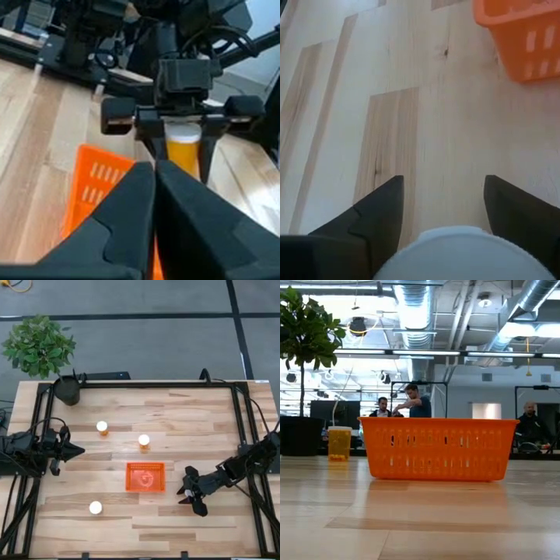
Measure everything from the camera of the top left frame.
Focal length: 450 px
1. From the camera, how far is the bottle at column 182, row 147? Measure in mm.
506 mm
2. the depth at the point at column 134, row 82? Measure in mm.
790 mm
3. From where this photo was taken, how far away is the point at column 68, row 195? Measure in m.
0.45 m
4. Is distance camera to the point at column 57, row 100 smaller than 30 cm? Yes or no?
No
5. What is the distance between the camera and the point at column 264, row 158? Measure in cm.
77 cm
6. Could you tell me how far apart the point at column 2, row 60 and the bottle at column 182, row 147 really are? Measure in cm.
39 cm
